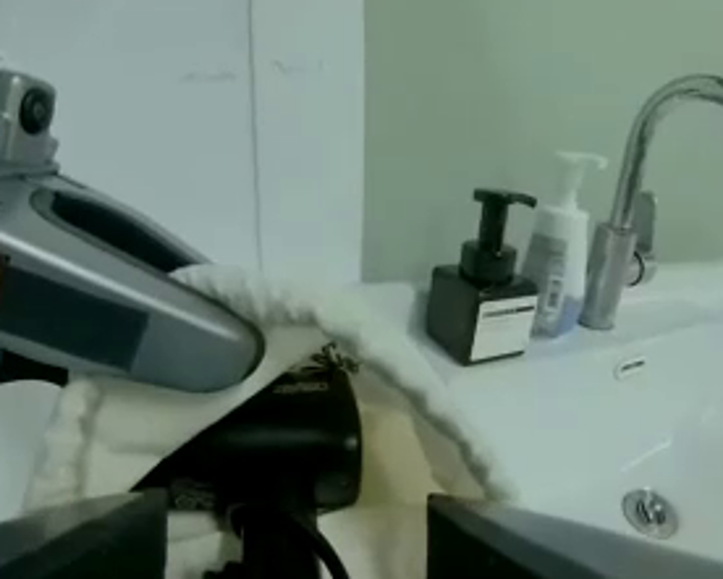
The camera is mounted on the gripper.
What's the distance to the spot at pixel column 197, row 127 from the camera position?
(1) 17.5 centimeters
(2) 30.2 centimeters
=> (2)
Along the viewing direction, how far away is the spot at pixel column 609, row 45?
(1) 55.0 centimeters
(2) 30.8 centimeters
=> (1)
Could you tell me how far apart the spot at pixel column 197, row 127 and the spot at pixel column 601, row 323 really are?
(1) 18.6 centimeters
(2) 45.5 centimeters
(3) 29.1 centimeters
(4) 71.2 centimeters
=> (2)
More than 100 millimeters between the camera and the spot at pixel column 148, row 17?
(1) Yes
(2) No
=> (1)
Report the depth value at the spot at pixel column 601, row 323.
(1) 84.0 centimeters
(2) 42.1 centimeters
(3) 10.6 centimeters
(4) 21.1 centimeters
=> (2)
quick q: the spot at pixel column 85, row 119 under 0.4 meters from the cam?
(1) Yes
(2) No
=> (1)
